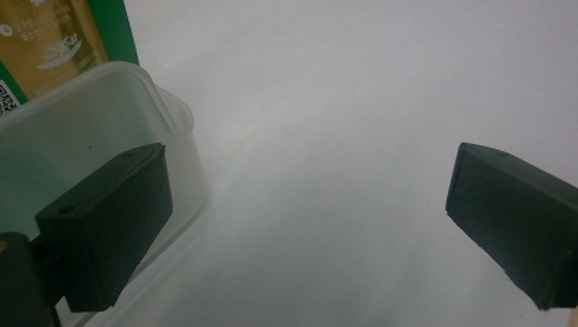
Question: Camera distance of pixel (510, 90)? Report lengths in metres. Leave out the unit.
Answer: 0.202

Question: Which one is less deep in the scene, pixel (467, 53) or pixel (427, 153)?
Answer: pixel (427, 153)

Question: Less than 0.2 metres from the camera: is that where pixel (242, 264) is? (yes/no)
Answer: yes

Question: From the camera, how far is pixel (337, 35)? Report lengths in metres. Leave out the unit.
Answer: 0.271

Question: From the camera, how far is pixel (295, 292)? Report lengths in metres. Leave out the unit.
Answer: 0.126

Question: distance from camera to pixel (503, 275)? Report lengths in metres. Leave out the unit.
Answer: 0.123

